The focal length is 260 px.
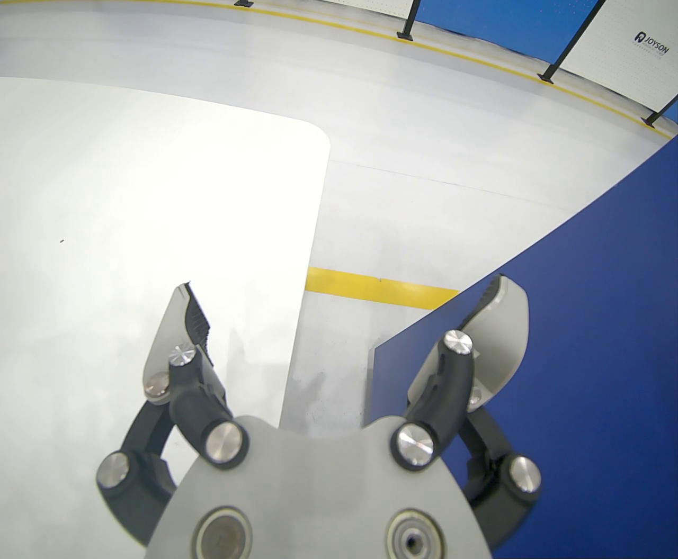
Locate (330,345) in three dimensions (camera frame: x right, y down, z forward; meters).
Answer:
(0.013, 0.253, 0.878)

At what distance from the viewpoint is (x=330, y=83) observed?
5.300 ft

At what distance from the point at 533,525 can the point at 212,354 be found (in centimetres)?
28.8

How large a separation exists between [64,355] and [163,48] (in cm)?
230.4

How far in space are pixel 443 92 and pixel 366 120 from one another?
0.808 metres

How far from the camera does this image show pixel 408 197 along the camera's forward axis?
122.7 centimetres

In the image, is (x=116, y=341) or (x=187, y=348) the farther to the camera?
(x=116, y=341)

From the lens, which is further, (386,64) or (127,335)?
(386,64)

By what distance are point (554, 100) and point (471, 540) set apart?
3.259 m

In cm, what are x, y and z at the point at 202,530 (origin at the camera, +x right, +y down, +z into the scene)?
(-2.3, 4.9, 4.5)

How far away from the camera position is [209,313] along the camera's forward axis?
217 mm

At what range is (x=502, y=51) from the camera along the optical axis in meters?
2.142

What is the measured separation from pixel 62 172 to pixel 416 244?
1074mm

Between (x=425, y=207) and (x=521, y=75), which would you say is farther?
(x=521, y=75)

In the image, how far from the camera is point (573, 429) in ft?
0.558

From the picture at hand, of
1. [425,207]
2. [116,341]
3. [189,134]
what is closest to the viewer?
[116,341]

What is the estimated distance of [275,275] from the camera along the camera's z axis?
0.791 feet

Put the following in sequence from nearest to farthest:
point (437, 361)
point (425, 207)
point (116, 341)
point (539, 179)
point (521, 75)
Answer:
point (437, 361) < point (116, 341) < point (425, 207) < point (539, 179) < point (521, 75)

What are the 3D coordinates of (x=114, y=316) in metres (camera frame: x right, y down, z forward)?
(-0.173, 0.036, 0.204)

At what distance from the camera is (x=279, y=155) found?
317mm

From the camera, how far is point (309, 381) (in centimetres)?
81.9

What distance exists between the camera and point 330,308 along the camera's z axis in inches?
37.01

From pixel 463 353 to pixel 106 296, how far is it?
0.264 metres
